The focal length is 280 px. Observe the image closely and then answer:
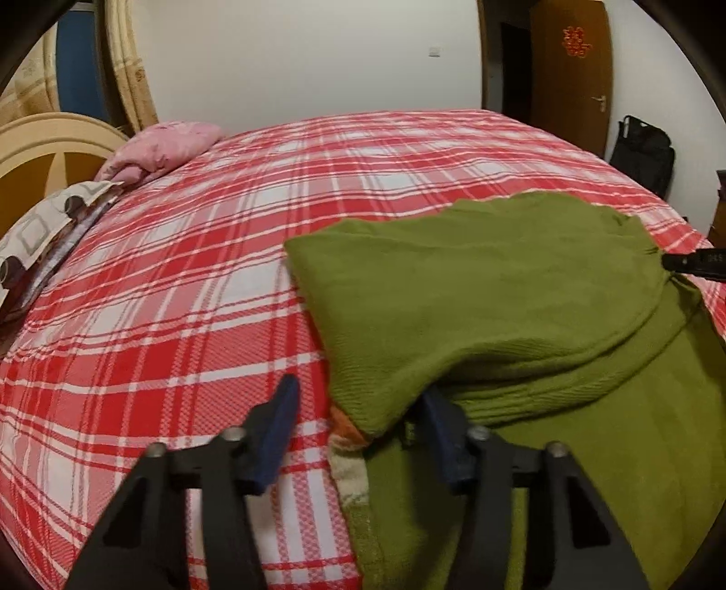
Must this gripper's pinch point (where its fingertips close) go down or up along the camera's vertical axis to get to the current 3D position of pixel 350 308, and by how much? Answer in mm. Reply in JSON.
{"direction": "up", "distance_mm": 35}

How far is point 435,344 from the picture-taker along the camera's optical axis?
0.408 feet

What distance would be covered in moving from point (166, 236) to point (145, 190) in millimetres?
428

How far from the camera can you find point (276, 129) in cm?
86.5

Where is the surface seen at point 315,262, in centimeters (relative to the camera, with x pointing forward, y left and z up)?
(18.0, 2.6, 3.1)

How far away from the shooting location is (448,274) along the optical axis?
17.5 cm

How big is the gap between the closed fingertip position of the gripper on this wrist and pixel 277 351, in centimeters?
5.3

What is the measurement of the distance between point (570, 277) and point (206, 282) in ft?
0.990

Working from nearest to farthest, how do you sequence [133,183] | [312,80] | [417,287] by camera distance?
[417,287], [133,183], [312,80]

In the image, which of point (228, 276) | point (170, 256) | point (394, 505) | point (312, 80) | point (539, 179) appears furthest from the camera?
point (312, 80)

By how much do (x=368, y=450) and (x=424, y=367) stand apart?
0.043 metres

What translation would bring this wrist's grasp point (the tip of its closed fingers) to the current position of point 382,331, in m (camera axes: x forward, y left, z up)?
(0.002, -0.013, 0.024)

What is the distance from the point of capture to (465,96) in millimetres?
1630

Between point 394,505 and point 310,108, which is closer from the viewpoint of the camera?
point 394,505

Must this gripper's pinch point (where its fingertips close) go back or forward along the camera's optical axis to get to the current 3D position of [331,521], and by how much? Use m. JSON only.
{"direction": "back", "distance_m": 0.040}

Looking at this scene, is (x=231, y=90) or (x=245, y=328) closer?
(x=245, y=328)

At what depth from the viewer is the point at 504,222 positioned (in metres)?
0.234

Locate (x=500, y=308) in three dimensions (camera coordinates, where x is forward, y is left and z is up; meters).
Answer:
(0.152, -0.089, 0.001)

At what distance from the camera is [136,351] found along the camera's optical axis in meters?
0.164

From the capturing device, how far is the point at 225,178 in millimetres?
426

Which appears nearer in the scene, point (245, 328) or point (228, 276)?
point (245, 328)

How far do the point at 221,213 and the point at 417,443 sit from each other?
0.336m

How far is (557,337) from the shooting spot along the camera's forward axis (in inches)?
4.94

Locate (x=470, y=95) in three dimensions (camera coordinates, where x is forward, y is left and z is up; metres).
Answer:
(1.625, -0.950, 1.761)

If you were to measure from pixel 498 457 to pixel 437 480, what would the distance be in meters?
0.044

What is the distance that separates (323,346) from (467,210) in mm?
213

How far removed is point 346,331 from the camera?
135 millimetres
